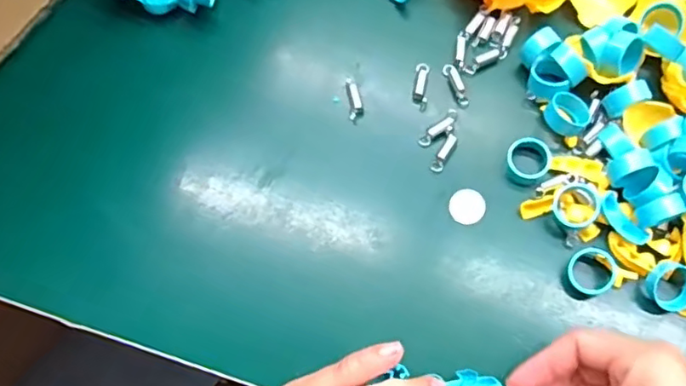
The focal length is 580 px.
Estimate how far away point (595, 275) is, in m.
0.31
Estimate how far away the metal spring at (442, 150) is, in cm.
34.0
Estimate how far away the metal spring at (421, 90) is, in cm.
35.2
